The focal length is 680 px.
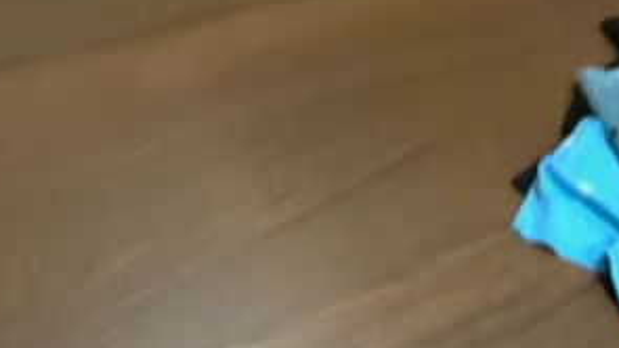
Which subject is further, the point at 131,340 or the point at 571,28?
the point at 571,28

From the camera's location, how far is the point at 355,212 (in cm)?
64.3

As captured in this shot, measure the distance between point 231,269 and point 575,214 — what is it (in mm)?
330

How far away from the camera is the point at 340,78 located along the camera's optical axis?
0.754 meters

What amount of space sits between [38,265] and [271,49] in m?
0.353

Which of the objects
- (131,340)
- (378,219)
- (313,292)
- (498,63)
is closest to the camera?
(131,340)

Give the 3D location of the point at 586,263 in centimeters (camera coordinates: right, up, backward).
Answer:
(25.2, -8.3, -64.8)

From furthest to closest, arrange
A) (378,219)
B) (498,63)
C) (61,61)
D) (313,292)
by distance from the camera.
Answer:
1. (498,63)
2. (61,61)
3. (378,219)
4. (313,292)

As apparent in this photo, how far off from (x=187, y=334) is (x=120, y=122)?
0.784 feet

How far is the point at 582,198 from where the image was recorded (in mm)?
671

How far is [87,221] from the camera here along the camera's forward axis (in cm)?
59.0

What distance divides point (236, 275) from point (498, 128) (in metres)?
0.331

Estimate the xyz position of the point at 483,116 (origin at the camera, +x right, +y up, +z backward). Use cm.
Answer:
(18.0, 5.8, -75.0)

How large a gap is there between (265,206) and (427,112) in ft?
0.712

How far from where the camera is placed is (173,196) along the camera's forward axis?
62.1cm

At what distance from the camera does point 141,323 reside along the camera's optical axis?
1.763ft

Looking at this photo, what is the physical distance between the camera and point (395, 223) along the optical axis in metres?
0.643

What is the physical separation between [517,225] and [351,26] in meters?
0.301

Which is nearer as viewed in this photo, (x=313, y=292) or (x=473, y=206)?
(x=313, y=292)

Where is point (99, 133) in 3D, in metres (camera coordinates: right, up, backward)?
(-0.205, 0.040, -0.654)

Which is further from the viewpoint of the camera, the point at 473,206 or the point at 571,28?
the point at 571,28

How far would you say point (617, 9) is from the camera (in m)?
0.904

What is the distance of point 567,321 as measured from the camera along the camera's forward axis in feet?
1.989
